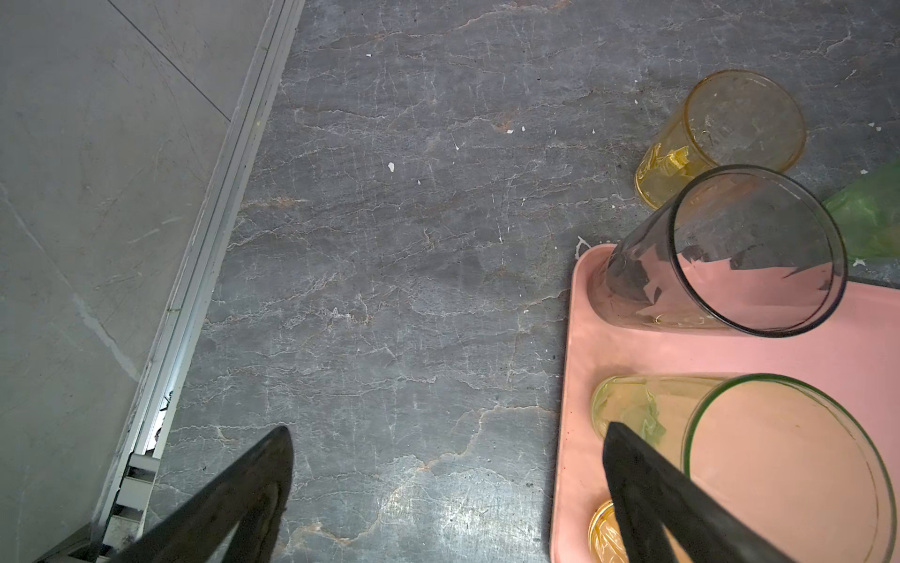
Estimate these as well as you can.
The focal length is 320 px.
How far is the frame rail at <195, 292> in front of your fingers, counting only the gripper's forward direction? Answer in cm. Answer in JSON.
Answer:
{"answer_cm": 23.3}
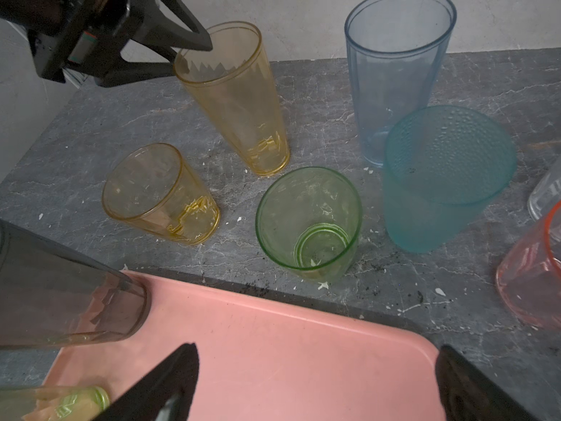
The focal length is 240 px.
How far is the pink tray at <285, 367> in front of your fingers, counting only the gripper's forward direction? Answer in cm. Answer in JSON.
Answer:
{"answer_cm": 7.9}
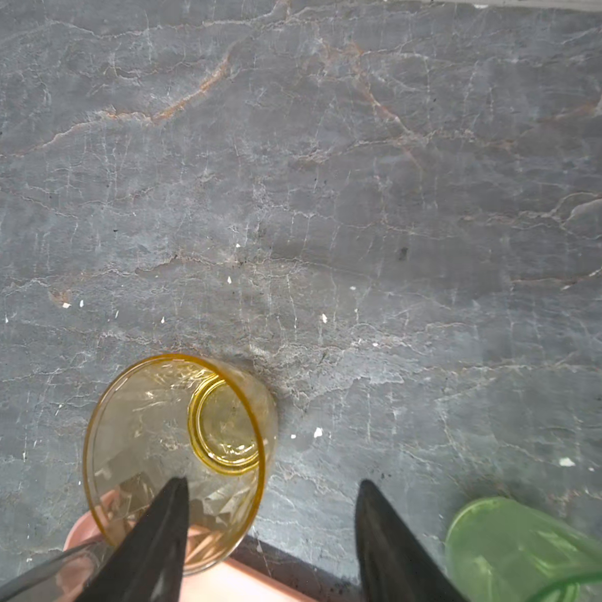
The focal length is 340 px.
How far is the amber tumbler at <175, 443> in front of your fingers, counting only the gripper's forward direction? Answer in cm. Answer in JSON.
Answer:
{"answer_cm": 10.7}
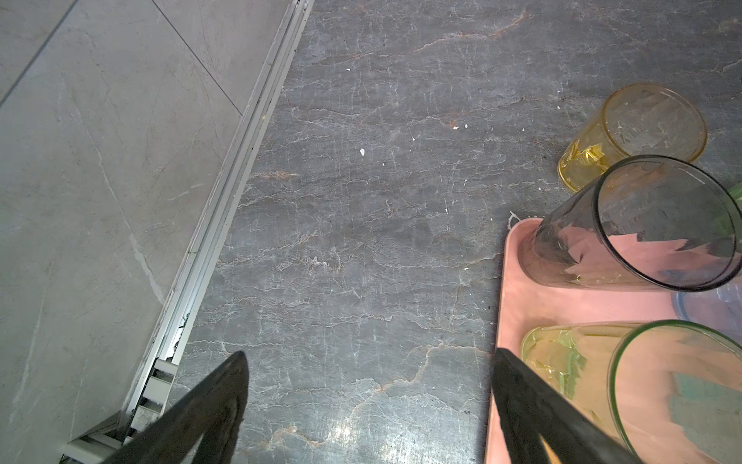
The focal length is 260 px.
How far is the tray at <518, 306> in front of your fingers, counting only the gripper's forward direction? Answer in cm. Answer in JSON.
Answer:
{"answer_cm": 14.9}
